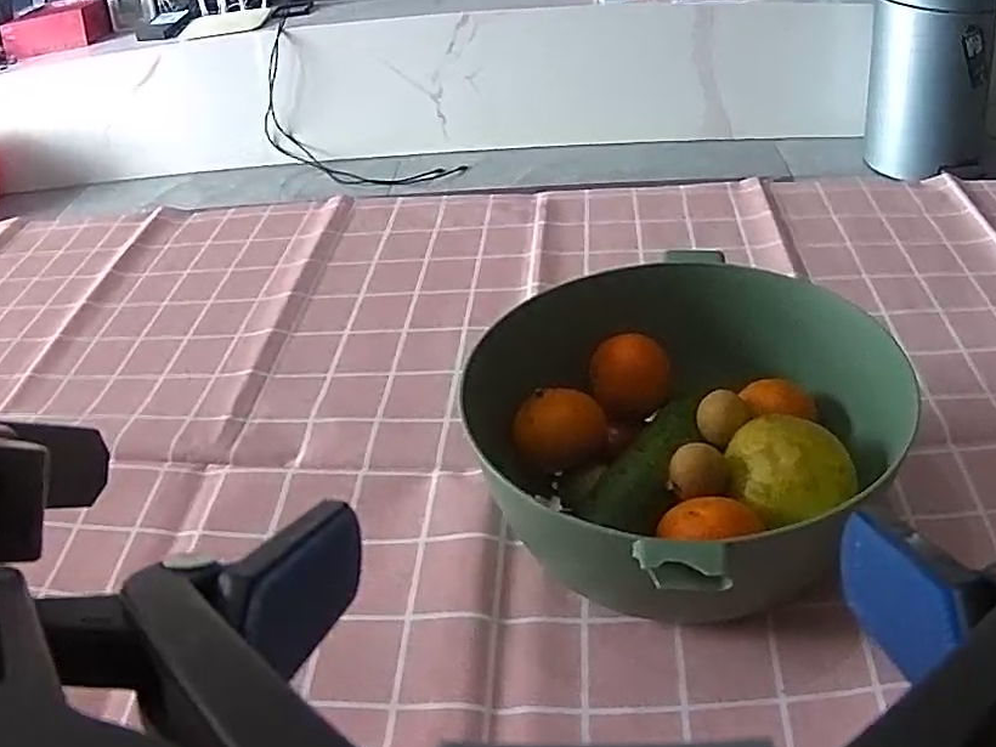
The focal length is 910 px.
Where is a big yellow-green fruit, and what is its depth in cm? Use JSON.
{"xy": [790, 465], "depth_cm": 35.8}
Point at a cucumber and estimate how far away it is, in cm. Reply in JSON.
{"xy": [628, 498], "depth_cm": 36.1}
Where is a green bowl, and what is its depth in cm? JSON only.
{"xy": [729, 322], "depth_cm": 46.2}
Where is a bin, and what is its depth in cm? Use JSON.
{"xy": [932, 16], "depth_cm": 152.9}
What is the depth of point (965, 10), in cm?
151.4
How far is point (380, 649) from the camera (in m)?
0.352
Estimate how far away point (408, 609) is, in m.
0.370
